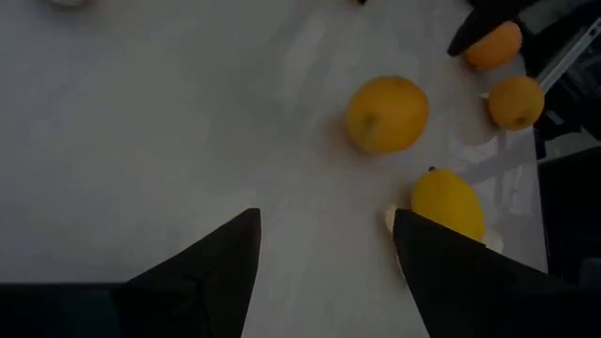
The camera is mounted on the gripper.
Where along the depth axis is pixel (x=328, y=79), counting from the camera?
Approximately 26.7 centimeters.
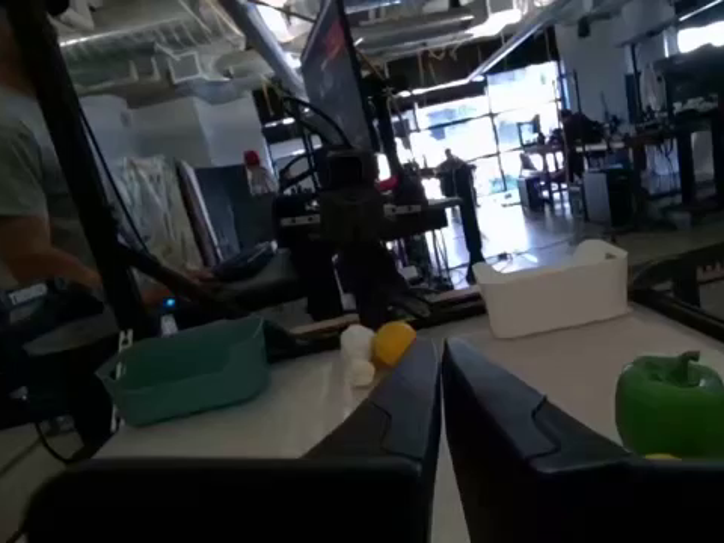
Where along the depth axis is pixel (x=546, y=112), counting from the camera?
Approximately 481.6 centimeters.
